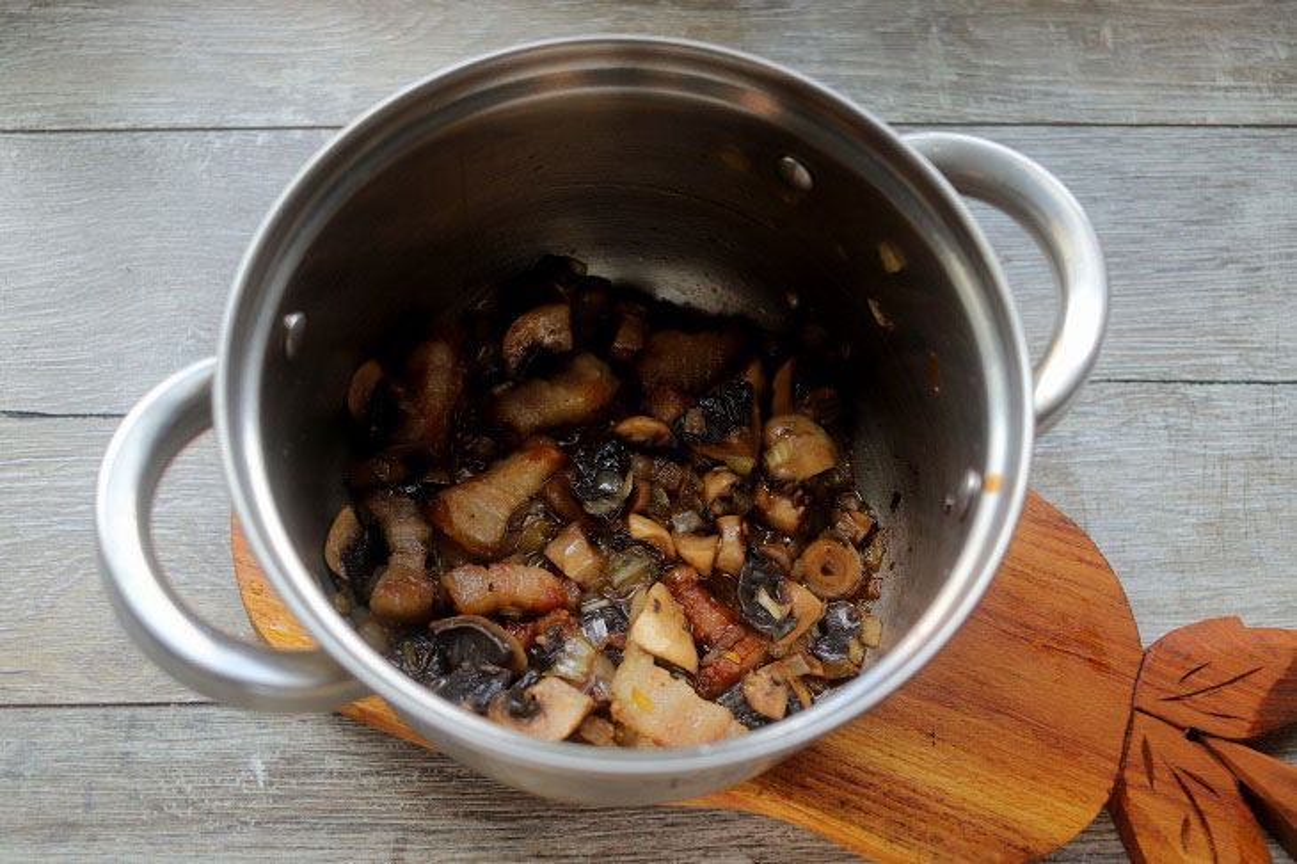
So how far away from us is the pot rim at (569, 754) in this picture (millimeters)? Answer in JSON. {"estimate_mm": 352}
Is the pot rim at (569, 754) more than 400mm wide, edge to edge? Answer in JSON. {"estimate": false}
The pot handle at (159, 598) — depth (millimeters)? Answer in JSON. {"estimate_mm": 357}
